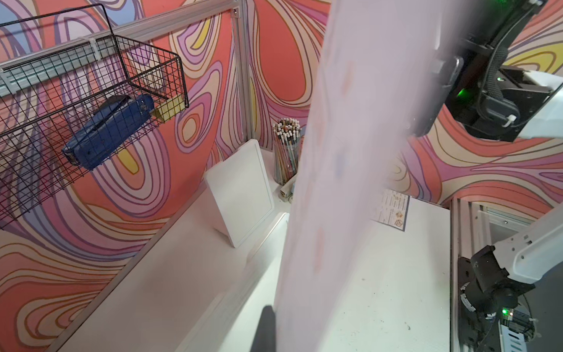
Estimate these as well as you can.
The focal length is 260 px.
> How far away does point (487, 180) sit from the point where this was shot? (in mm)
733 mm
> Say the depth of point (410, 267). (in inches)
25.3 in
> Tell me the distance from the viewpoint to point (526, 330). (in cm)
54.7 cm
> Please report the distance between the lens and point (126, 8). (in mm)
495 mm
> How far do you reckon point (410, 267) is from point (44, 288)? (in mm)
803 mm
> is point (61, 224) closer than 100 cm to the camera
yes
